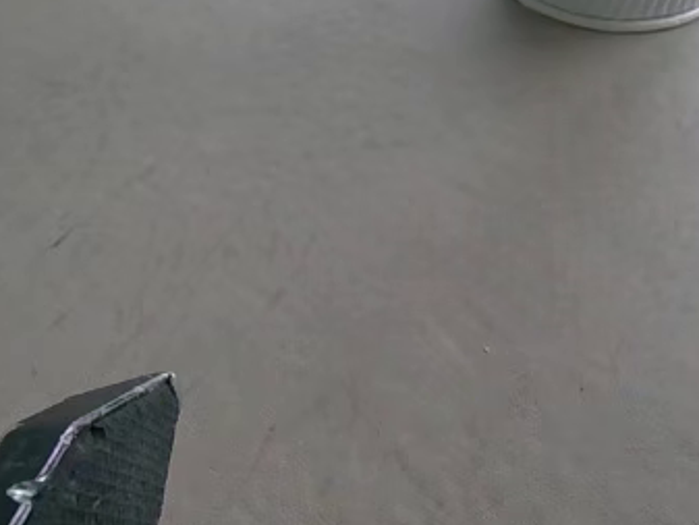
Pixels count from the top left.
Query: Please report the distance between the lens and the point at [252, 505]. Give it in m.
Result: 0.131m.
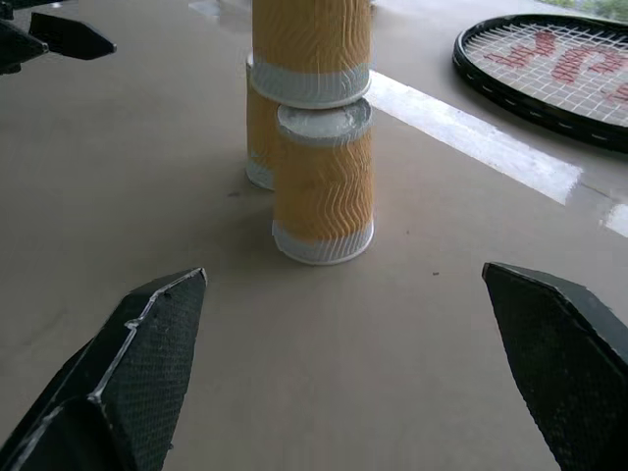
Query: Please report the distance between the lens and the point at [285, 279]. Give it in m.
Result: 0.231m.
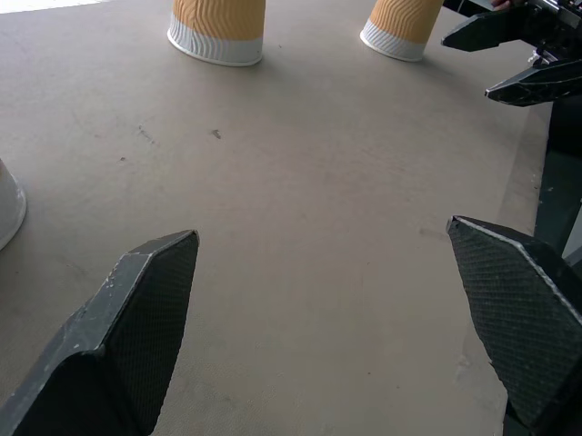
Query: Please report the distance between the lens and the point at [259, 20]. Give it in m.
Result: 0.249m.
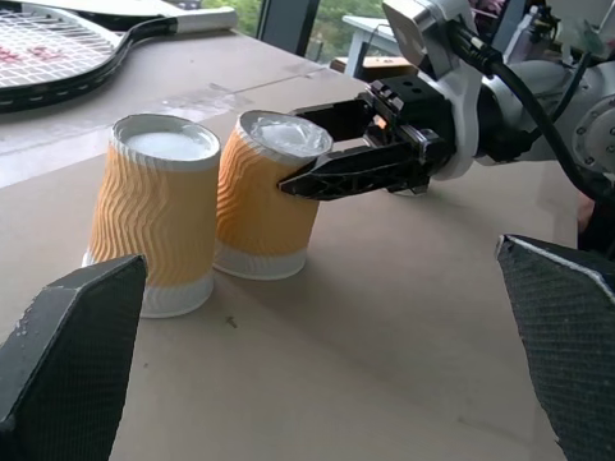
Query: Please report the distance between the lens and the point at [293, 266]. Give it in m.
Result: 0.307m.
